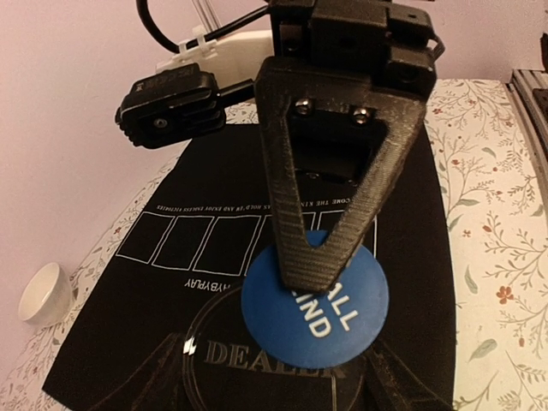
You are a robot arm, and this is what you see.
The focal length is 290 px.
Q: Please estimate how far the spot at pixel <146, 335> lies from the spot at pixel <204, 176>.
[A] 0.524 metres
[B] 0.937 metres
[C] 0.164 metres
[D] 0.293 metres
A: D
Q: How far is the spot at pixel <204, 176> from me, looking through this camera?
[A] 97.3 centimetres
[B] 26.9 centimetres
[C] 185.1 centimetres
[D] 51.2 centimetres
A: D
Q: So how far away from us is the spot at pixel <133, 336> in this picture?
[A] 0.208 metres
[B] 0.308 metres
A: B
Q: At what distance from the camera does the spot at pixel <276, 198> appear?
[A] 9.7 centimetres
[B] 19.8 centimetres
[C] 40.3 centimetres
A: A
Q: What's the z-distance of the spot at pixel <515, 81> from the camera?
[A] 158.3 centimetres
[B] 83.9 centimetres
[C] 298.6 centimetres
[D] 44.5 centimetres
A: D
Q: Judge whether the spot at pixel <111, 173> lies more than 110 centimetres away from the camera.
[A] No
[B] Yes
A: A
